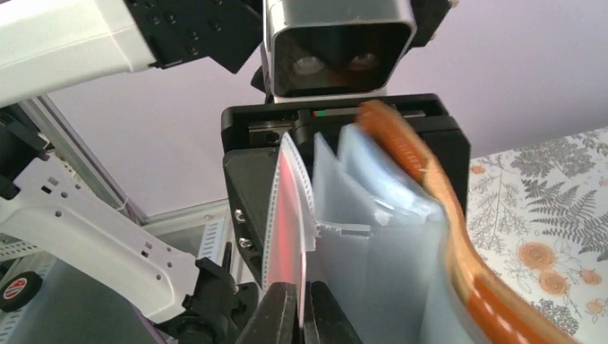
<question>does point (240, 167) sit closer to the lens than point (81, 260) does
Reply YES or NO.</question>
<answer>YES</answer>
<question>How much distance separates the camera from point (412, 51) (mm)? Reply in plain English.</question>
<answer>Depth: 568mm.</answer>
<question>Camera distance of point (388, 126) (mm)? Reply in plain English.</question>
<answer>It's 140mm away.</answer>
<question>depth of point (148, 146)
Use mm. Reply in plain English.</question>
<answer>Depth: 677mm.</answer>
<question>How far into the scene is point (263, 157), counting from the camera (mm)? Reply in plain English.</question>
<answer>149mm, roughly.</answer>
